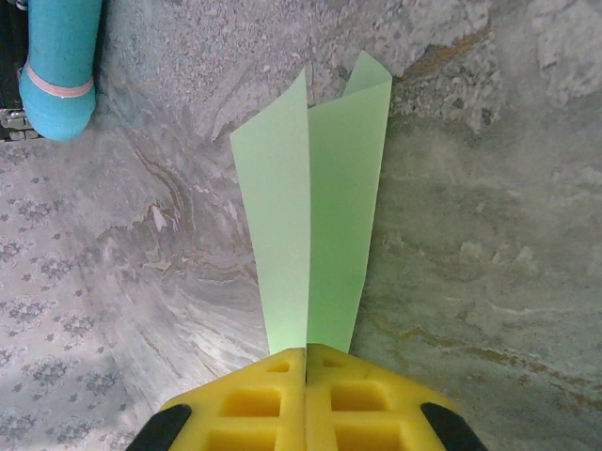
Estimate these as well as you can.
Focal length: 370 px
the teal tube horizontal side vs hand - left
TCP correction for the paper at (x=308, y=164) - 0.1 cm to the right, 3.9 cm up
the paper at (x=308, y=164) forward offset from fingertips along the tool axis - 4.6 cm
the teal tube camera range - 23.9 cm
Cam view up-or-down from the tool axis for the teal tube - up
